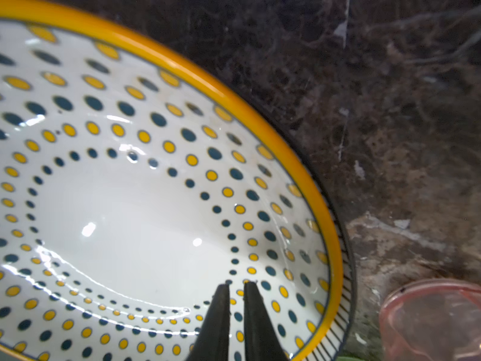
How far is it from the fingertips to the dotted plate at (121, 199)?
2.9 in from the fingertips.
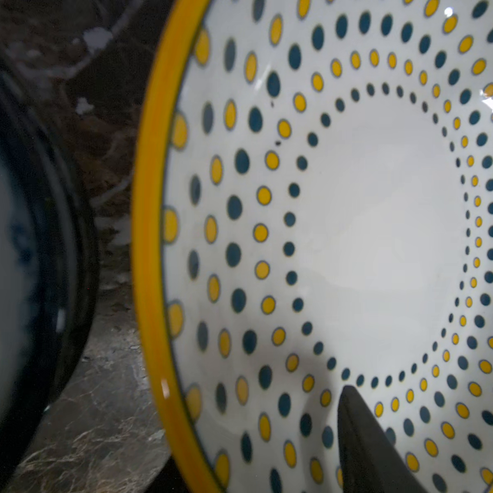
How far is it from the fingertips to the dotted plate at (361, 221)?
3.1 in from the fingertips.
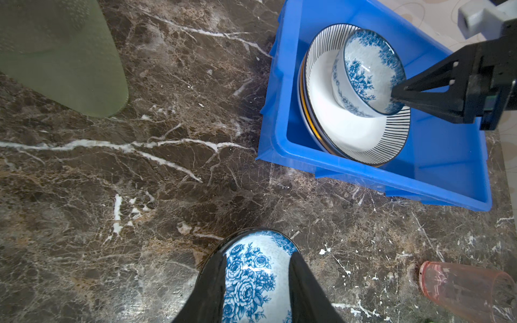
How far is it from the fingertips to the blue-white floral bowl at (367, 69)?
12.5 in from the fingertips.
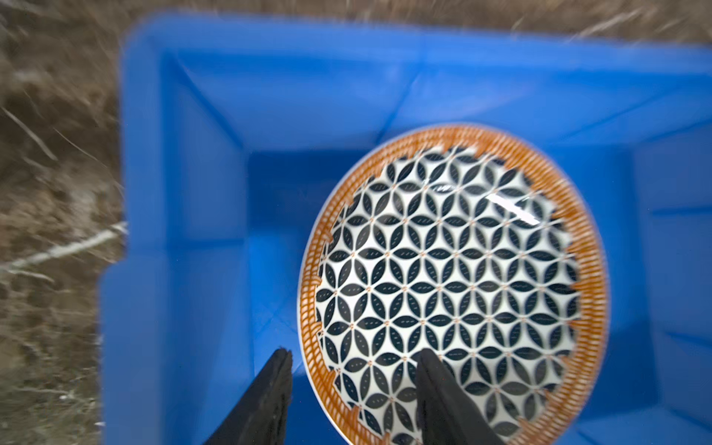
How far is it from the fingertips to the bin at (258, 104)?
4.6 in from the fingertips.
